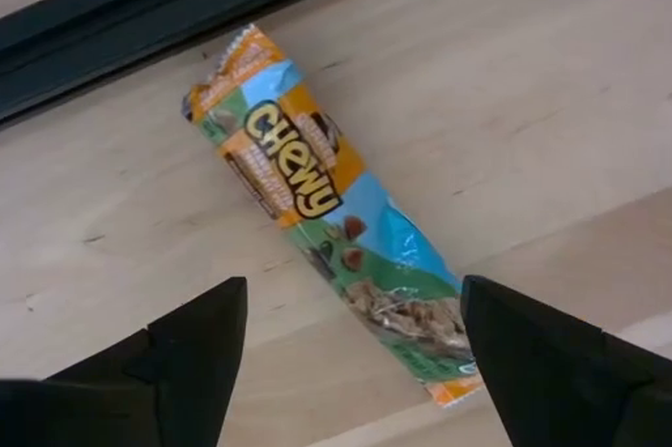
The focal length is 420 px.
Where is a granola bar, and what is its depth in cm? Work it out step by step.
Pixel: (330, 221)
Opposite edges: (305, 255), (385, 188)
Apparent size = √((385 - 305)² + (255 - 188)²) = 104 px
True size ≈ 3.0 cm
Distance = focal length · true size / apparent size = 420 · 3.0 / 104 = 12.1 cm
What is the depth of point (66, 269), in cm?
13.5
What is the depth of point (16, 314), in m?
0.14
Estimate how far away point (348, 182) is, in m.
0.12
